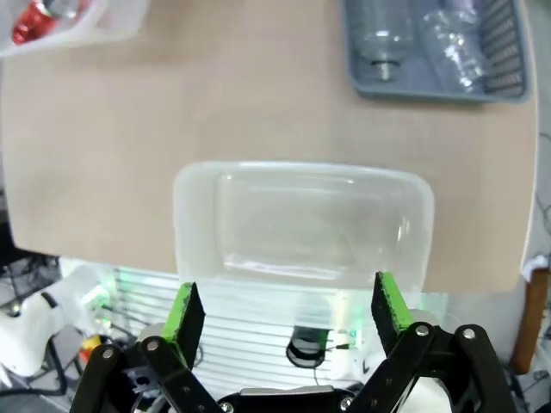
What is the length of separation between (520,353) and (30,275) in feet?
10.287

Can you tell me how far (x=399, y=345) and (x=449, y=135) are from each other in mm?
404

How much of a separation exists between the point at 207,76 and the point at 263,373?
2.267 feet

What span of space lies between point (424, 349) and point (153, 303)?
79.1 cm

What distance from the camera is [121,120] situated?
19.80 inches

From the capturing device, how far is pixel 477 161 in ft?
1.284

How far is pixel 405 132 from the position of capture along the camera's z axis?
40.9 centimetres

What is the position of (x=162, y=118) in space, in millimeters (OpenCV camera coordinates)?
(-191, -159, 484)

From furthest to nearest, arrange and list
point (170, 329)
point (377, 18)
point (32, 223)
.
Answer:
point (32, 223), point (377, 18), point (170, 329)

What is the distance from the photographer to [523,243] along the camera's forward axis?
1.293 feet

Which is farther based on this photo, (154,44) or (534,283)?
(534,283)

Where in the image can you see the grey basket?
[430, 86]

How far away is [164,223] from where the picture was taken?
0.525m

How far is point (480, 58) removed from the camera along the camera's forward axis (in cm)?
34.7

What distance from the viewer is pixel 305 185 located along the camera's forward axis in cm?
45.7

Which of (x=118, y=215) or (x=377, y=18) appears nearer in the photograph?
(x=377, y=18)

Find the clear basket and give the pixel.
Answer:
(301, 172)

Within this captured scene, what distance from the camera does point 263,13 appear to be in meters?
0.413

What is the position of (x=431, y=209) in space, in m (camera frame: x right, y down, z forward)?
(0.181, -0.004, 0.331)

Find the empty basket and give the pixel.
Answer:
(286, 310)
